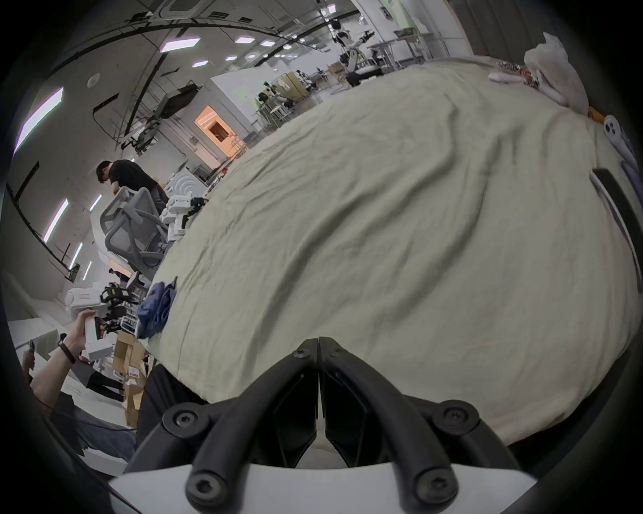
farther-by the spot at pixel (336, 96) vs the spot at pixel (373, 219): 49 cm
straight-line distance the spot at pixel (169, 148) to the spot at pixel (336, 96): 803 cm
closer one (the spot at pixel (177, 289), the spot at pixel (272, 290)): the spot at pixel (272, 290)
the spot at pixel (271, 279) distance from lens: 22 cm
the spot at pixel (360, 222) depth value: 18 cm
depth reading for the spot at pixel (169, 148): 493 cm
